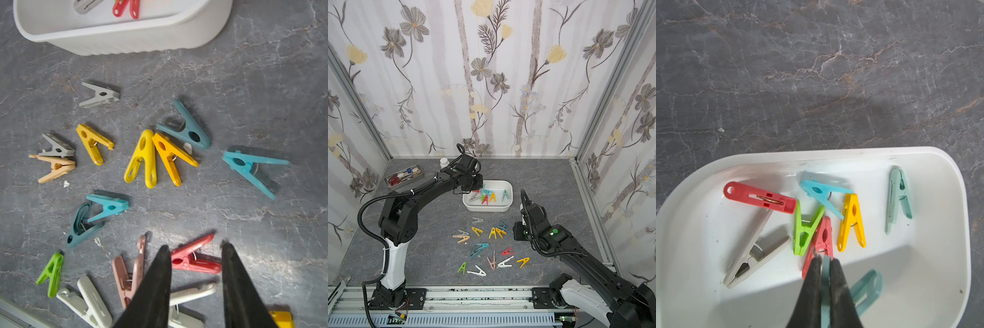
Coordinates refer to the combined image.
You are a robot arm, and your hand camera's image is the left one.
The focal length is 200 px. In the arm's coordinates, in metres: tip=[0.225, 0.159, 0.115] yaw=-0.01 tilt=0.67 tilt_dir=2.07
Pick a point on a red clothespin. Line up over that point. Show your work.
Red clothespin: at (192, 260)
Spot straight below the gripper: (233, 212)
Gap right in the picture ≈ -0.040 m
Gap up in the picture ≈ -0.044 m
Picture right, in the arm's axes = (cos(yaw), sin(yaw)) = (cos(-0.01), sin(-0.01)) = (1.000, -0.010)
Picture up, in the arm's axes = (-sin(yaw), cos(yaw)) = (0.010, 1.000)
Move = gap right * picture right + gap up * picture up = -0.040 * (1.000, -0.010) + (-0.044) * (0.010, 1.000) = (-0.040, -0.044) m
Goal = tip + move = (0.225, 0.159) + (-0.040, -0.044) = (0.185, 0.115) m
Length of the move = sqrt((-0.040)^2 + (-0.044)^2) = 0.059 m
Lined up before the move (within 0.02 m)? 0.059 >= 0.02, so no
